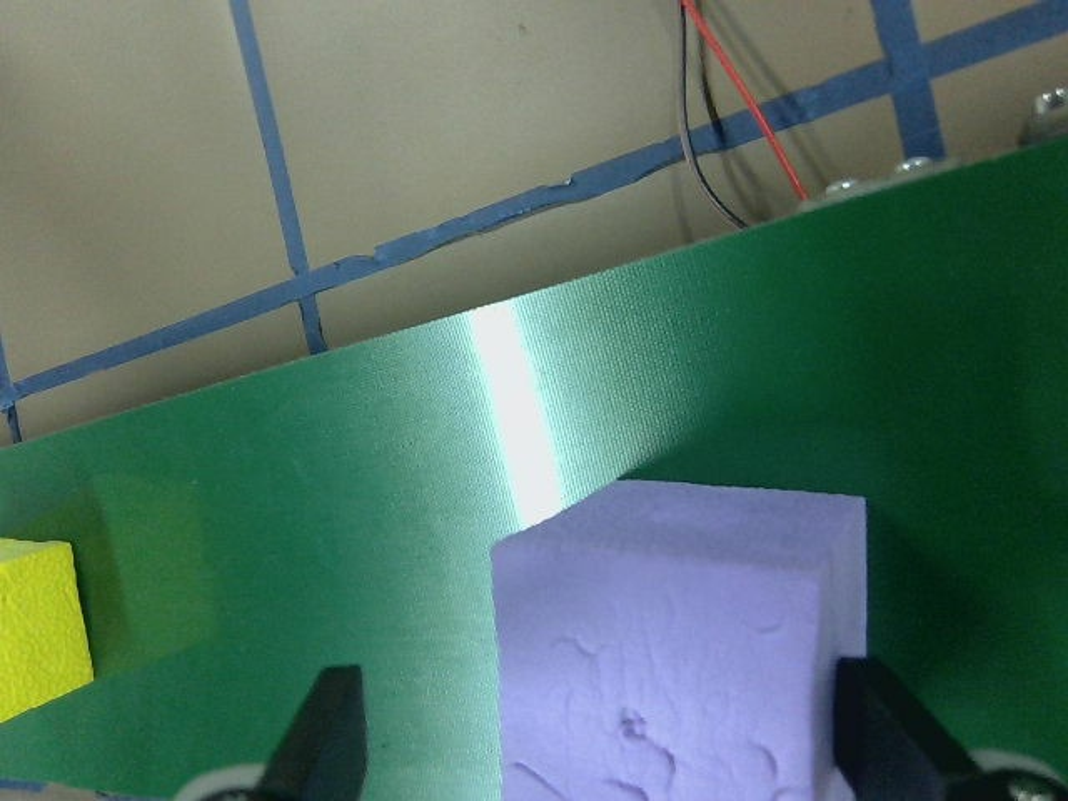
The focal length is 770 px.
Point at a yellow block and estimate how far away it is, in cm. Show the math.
Pixel: (45, 663)
Endpoints: (46, 543), (46, 701)
Apparent span = 701 - 543 = 158 px
True span ~ 6.0 cm
Distance from the camera = focal length * true span / apparent span = 770 * 6.0 / 158 = 29.2 cm
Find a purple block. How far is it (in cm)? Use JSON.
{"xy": [676, 618], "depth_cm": 13.1}
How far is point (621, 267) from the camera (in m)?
0.188
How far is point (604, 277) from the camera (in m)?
0.190
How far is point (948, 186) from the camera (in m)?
0.154
